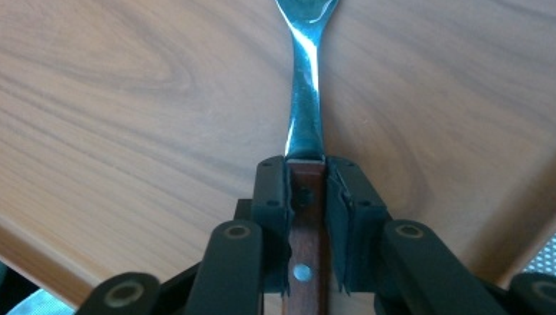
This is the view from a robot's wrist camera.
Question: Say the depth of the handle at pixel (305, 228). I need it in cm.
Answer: 9.1 cm

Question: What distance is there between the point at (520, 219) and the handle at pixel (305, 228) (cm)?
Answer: 7.0 cm

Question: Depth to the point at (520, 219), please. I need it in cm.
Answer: 9.8 cm

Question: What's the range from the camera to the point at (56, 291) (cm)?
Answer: 14.9 cm

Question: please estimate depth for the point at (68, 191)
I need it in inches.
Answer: 5.8 in

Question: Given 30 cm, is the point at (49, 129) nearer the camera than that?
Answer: yep

